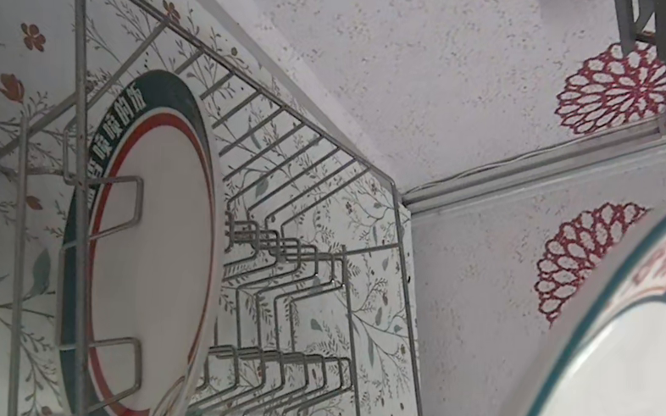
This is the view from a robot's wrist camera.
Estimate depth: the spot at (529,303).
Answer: 32.0 in.
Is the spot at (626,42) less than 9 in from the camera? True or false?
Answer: False.
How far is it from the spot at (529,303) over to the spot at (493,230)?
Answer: 5.0 in.
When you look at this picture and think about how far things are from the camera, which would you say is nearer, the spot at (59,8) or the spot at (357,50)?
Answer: The spot at (59,8).
